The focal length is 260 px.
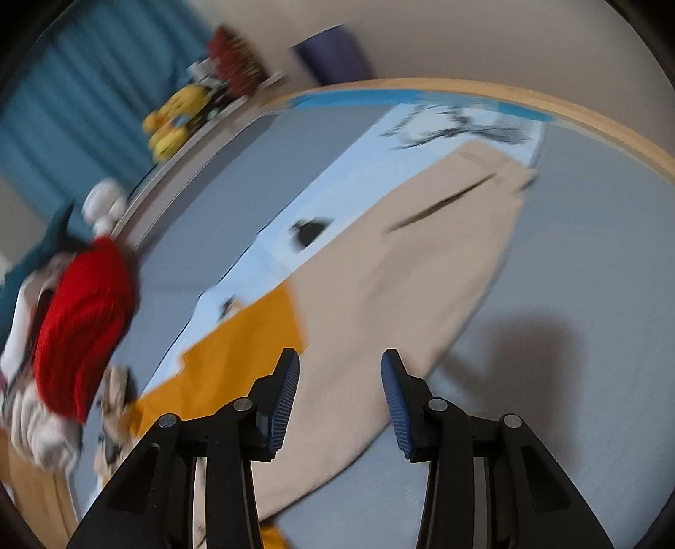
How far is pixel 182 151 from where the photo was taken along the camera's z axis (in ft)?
2.647

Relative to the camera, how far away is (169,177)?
0.831 m

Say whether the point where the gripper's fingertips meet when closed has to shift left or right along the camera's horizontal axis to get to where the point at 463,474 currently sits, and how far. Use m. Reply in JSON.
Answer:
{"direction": "right", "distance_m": 0.030}

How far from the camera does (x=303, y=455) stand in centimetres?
18.8

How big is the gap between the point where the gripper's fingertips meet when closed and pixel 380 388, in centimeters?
8.7

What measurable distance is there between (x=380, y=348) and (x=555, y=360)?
152 mm

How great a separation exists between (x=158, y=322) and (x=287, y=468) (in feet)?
1.440

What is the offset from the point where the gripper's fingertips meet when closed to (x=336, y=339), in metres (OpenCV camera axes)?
(-0.003, 0.012, 0.108)

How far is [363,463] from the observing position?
0.179 meters

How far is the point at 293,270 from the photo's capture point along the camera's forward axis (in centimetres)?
32.6

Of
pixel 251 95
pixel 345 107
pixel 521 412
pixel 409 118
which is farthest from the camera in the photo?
pixel 251 95

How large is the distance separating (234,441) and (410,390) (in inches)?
2.42

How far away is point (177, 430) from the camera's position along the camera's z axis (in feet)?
0.199

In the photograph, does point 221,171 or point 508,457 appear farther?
point 221,171

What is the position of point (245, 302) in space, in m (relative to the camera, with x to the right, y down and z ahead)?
(-0.126, 0.020, 0.339)

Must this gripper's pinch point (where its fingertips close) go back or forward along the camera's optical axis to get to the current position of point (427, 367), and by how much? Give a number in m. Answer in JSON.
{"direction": "forward", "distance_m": 0.061}

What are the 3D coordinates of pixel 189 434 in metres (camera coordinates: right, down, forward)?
(-0.048, 0.048, 0.064)

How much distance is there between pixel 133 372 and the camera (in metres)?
0.426

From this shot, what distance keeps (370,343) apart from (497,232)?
0.164m

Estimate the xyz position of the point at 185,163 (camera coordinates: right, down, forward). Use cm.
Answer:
(-62.3, -50.4, 84.3)

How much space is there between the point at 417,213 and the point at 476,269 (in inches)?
3.60

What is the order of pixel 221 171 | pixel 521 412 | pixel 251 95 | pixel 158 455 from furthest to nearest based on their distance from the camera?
pixel 251 95
pixel 221 171
pixel 521 412
pixel 158 455

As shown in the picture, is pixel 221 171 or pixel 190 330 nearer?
pixel 190 330

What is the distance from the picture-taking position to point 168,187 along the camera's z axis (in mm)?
847

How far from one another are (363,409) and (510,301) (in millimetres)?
154

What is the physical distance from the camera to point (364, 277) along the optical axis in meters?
0.257

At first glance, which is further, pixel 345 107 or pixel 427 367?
pixel 345 107
